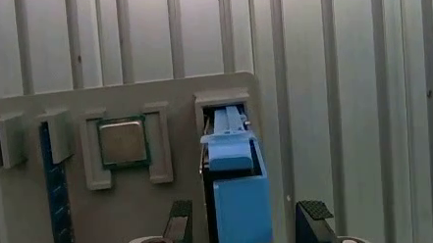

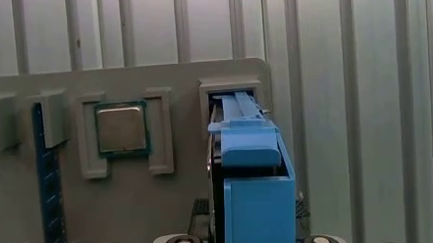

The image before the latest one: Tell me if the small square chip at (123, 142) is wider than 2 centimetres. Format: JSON {"value": true}
